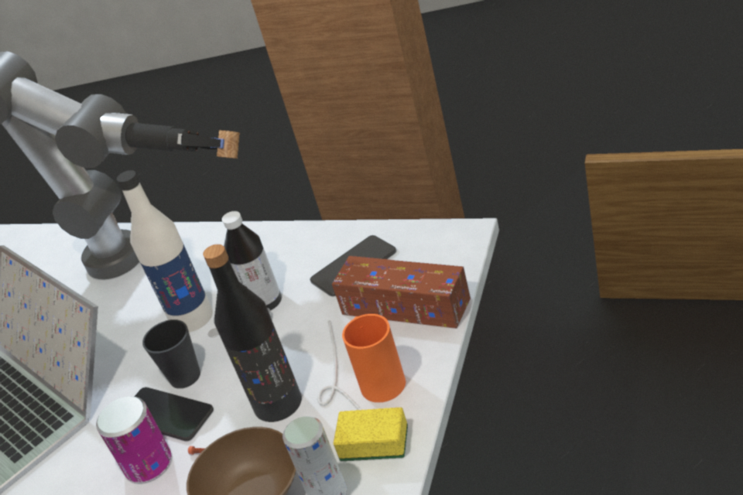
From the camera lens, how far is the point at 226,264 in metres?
1.31

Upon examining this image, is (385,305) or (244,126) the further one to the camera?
(244,126)

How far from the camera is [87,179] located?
1760 mm

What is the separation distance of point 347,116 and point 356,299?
1.24 metres

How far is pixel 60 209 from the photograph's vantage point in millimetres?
1754

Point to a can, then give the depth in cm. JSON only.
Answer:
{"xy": [134, 439], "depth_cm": 136.7}

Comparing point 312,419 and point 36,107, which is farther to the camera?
point 36,107

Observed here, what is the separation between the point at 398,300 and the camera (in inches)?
60.21

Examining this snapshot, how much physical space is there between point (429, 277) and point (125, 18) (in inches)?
133.50

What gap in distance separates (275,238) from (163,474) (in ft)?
1.76

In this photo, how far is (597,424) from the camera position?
2.44m

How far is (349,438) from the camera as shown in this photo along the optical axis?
1.35 metres

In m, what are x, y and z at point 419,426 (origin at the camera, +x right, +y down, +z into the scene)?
(0.067, 0.252, 1.386)

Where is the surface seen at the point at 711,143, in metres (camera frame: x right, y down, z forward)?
(1.115, -0.341, 3.224)

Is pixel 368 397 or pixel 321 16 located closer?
pixel 368 397

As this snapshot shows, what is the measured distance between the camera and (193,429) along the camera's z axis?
4.823ft

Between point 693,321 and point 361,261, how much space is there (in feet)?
4.51

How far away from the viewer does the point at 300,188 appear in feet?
11.72
